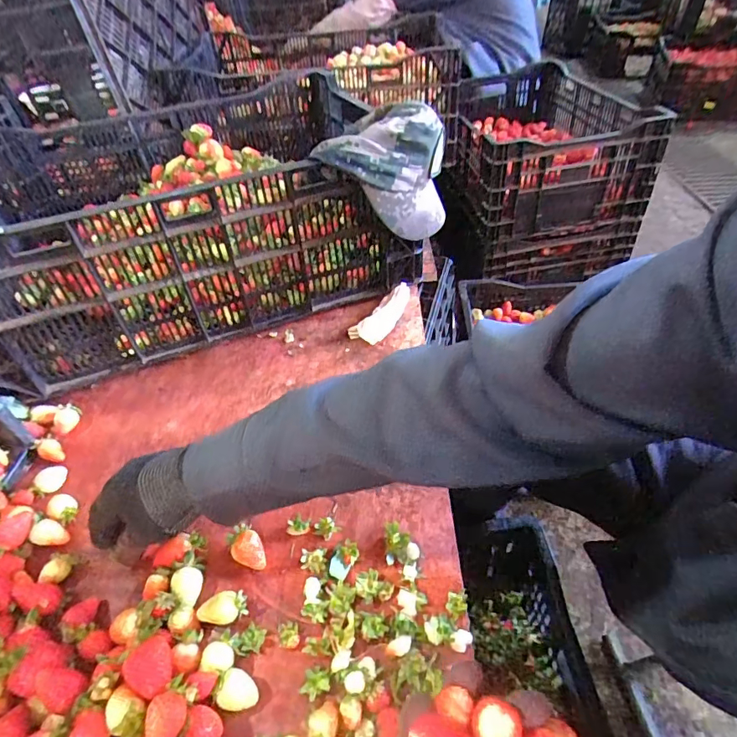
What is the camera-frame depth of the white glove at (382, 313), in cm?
64.7
